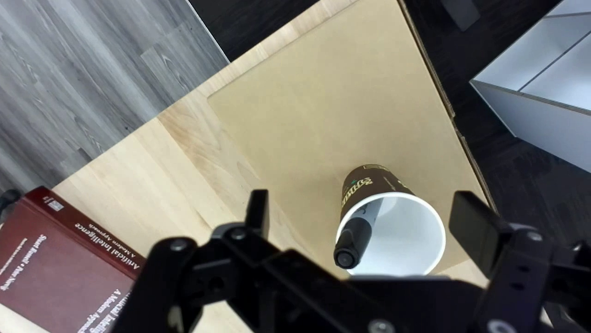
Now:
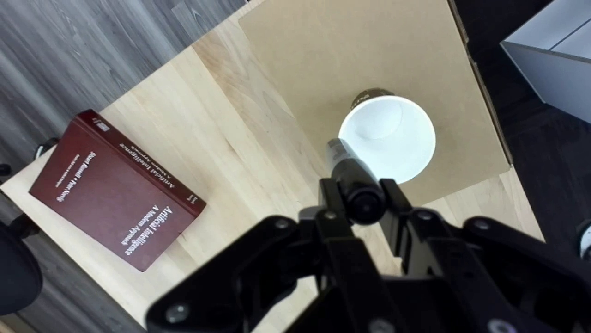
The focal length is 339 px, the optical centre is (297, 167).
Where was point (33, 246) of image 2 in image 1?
out of view
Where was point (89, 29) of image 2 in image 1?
[52, 76]
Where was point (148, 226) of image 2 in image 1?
[109, 313]
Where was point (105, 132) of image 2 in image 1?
[57, 212]
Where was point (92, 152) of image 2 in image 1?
[42, 235]
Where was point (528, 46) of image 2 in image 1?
[497, 86]
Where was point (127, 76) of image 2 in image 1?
[93, 123]
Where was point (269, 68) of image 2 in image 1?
[242, 147]
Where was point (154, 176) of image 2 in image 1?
[116, 258]
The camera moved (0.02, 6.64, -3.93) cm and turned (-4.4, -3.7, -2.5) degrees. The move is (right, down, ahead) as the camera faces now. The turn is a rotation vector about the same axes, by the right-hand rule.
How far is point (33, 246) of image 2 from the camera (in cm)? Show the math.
In image 1: out of view, so can't triangulate
Depth by eye ≈ 190.7 cm
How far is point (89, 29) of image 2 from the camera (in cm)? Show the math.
In image 1: (52, 76)
Lens distortion: small
With the camera's turn undone = (52, 76) rotated by (4.4, 3.7, 2.5) degrees = (83, 42)
Shift in y = 42 − 29 = 13 px
Pixels from centre = 42 − 167 = -125 px
Depth = (focal length × move down − pixels from centre × move ahead) ÷ shift = (339 × 6.64 − (-125) × (-3.93)) ÷ 13 = (2250.96 − 491.25) ÷ 13 = 1759.71 ÷ 13 = 135.4 cm
